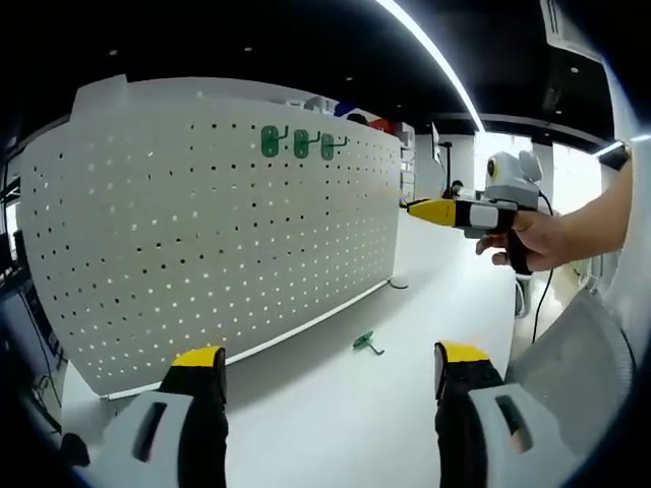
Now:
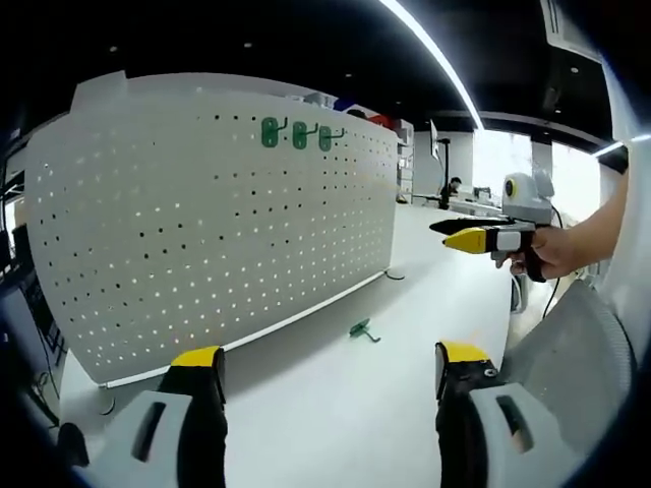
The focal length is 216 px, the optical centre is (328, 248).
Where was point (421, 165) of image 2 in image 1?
[423, 168]
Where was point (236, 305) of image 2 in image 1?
[238, 319]
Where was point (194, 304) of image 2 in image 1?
[195, 319]
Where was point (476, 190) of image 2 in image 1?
[478, 193]
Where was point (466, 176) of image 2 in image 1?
[468, 179]
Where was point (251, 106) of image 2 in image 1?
[251, 114]
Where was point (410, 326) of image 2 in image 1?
[414, 337]
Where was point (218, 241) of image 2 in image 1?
[218, 255]
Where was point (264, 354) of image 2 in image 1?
[267, 367]
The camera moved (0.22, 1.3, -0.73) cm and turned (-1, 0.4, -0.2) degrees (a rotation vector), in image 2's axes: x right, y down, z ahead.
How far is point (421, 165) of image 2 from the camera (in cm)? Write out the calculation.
Same point in image 1: (423, 168)
Lens distortion: too large to triangulate
Depth ≈ 486.7 cm
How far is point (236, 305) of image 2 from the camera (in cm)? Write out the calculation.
Same point in image 1: (238, 319)
Lens distortion: too large to triangulate
Depth ≈ 29.1 cm
